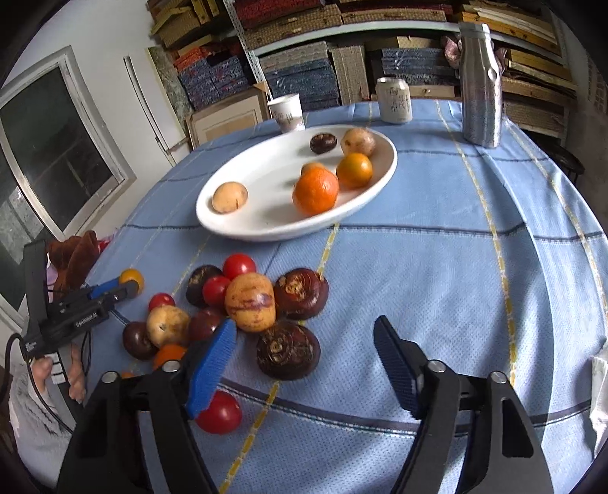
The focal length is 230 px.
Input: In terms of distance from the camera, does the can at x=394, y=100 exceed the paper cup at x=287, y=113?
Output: No
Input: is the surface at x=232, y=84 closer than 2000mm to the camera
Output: Yes
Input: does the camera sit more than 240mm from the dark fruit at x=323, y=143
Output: Yes
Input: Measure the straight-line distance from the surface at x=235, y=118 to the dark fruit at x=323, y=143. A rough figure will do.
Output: 1189mm
